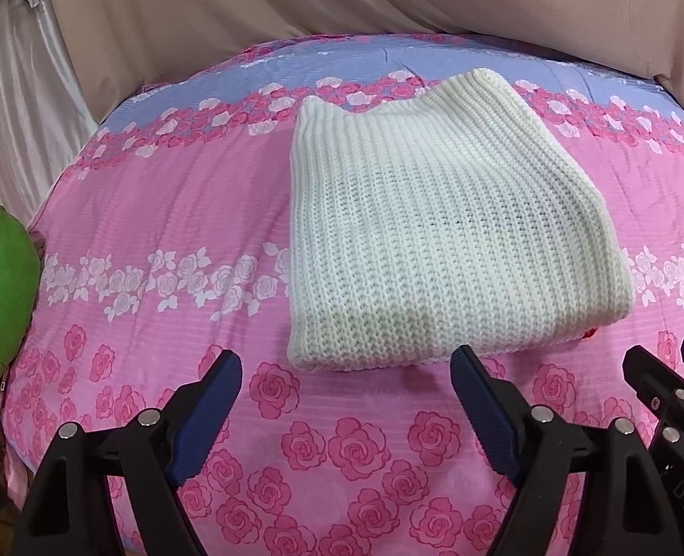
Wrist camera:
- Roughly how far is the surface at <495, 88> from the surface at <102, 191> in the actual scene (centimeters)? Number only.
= 49.8
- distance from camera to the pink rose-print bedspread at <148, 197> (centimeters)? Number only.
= 32.0
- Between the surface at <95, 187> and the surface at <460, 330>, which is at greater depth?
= surface at <95, 187>
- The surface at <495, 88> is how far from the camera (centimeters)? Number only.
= 21.3
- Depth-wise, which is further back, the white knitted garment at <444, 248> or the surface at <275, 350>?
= surface at <275, 350>
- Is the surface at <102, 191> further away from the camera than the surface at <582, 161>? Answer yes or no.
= yes
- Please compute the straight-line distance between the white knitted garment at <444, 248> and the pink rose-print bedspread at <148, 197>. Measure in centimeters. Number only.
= 33.4
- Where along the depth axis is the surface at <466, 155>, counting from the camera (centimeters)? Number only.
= 19.7
